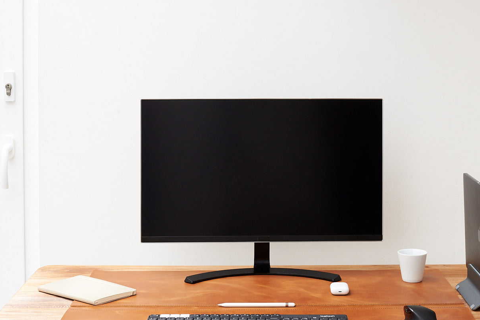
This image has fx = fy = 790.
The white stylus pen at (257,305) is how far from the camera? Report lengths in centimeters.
179.4 cm
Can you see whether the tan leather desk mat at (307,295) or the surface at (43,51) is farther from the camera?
the surface at (43,51)
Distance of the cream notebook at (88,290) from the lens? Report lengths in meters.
1.857 m
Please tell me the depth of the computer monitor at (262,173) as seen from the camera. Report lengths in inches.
77.7 in
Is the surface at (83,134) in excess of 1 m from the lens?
yes
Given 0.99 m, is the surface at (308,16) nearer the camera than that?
no
